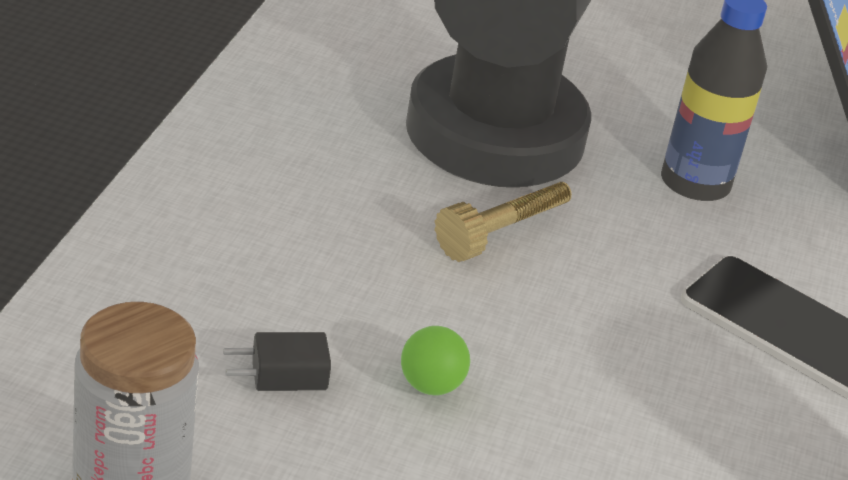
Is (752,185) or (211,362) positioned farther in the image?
(752,185)

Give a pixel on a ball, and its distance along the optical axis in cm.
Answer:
(435, 360), 107.9 cm

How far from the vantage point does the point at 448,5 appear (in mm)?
1227

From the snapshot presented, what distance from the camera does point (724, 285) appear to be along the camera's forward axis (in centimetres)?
122.1

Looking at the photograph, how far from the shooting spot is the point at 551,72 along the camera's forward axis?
127.4cm

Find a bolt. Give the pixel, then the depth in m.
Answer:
(474, 228), 1.194 m

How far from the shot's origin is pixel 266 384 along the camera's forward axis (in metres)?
1.081

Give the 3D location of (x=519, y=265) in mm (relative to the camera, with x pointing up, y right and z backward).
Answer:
(-17, 65, -1222)

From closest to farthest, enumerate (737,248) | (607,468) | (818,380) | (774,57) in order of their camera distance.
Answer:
(607,468)
(818,380)
(737,248)
(774,57)

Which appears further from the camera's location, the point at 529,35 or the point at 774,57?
the point at 774,57

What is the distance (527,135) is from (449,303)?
16.9cm

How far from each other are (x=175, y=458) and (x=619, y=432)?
0.947ft

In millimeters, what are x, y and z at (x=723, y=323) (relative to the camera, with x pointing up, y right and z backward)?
(-56, 200, -1194)

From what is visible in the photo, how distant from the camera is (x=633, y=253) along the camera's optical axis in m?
1.250

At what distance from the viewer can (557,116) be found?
1.311m

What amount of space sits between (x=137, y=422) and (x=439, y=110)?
438 mm

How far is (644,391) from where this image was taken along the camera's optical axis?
44.72 inches

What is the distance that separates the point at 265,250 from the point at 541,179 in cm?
21.9

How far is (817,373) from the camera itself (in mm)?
1162
